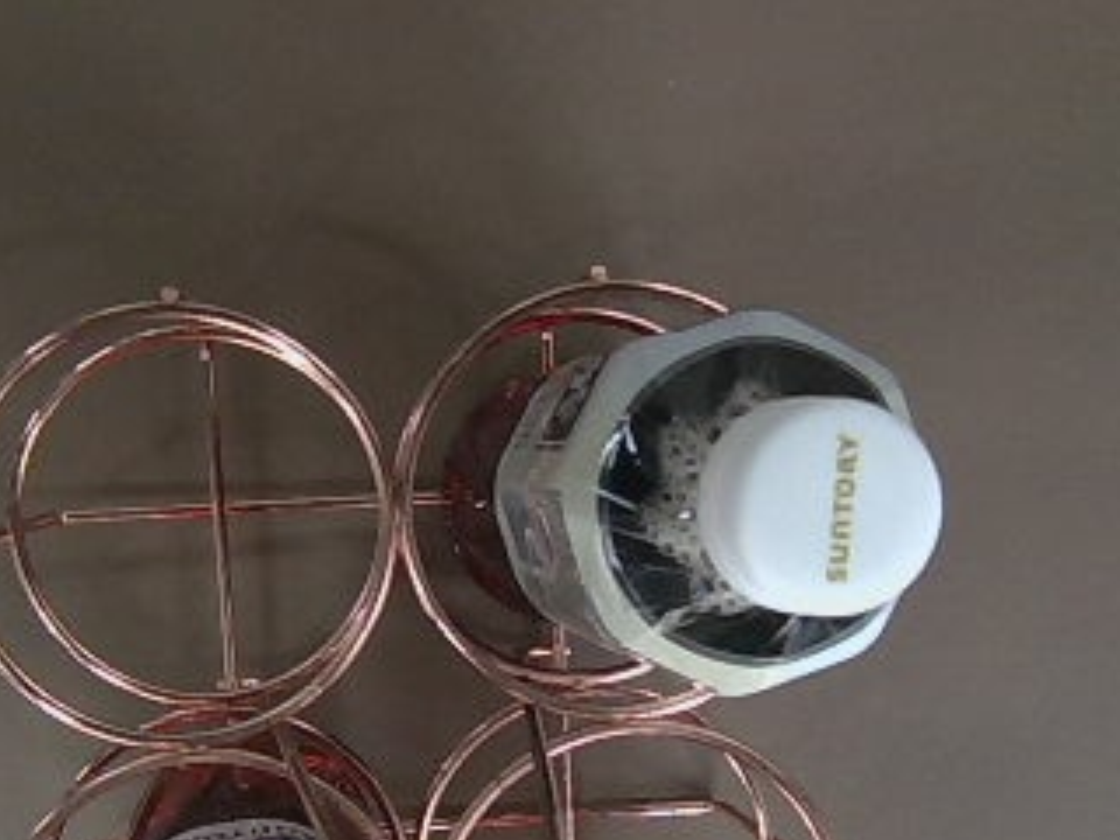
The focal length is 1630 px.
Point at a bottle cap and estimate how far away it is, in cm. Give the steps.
Pixel: (817, 491)
Endpoints: (698, 507), (939, 507)
Span in the image = 939 − 698 = 241 px
Real span ≈ 3.4 cm
Depth = focal length × real span / span in the image = 1630 × 3.4 / 241 = 23.0 cm
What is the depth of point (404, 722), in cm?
44.2
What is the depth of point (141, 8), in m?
0.425
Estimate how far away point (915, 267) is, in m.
0.432
